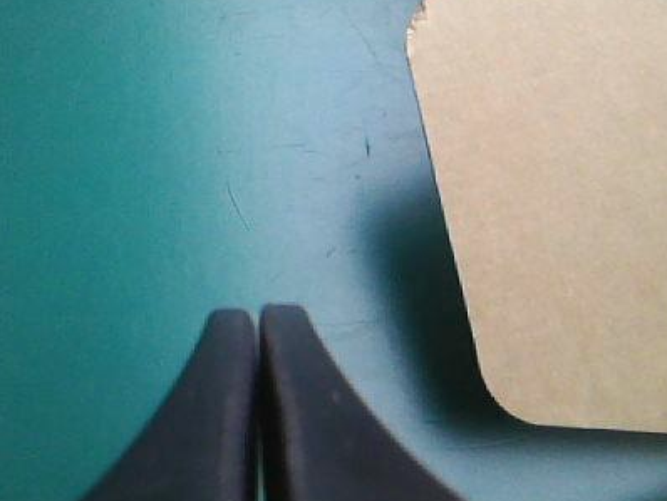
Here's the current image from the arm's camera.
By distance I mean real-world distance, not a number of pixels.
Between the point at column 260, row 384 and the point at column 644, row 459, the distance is 0.237m.
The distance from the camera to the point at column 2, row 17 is 0.317m.
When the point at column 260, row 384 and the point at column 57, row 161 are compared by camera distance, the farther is the point at column 57, row 161.
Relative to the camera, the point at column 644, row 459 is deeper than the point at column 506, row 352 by 0.083m.
